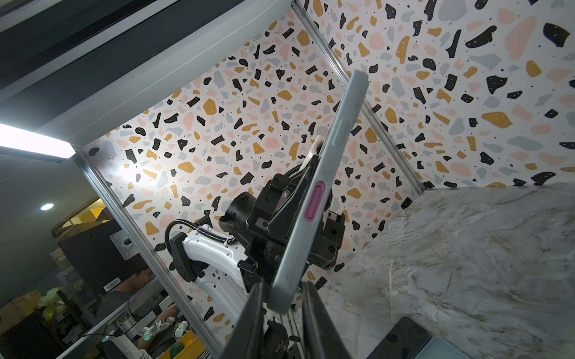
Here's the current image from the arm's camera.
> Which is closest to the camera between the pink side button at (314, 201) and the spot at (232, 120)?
The pink side button at (314, 201).
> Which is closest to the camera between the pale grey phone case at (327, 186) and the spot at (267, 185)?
The pale grey phone case at (327, 186).
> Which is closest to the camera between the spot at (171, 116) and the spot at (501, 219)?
The spot at (501, 219).
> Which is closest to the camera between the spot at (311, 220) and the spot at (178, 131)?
The spot at (311, 220).
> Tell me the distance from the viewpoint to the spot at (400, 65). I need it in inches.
26.5 in.
